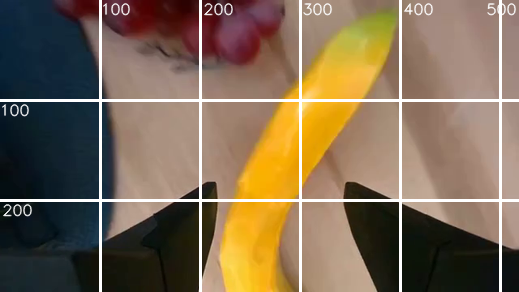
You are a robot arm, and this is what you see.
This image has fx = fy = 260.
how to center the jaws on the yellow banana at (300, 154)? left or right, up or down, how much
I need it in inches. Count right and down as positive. +0.3, -0.5
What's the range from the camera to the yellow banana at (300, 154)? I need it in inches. 4.6
